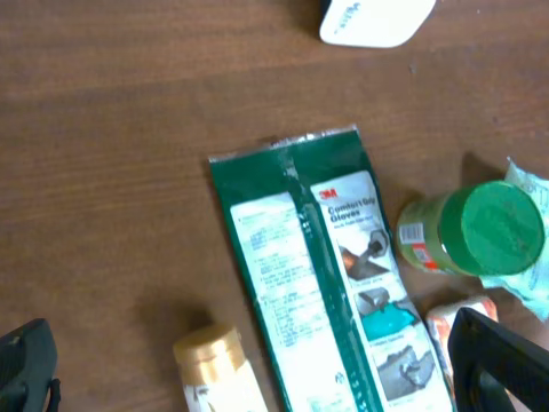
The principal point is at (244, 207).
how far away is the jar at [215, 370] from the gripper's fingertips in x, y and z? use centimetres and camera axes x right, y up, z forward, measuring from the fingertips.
[-1.8, -7.6, 15.4]

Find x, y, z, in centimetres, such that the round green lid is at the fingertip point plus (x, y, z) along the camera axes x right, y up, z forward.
[17.2, 1.7, 15.8]

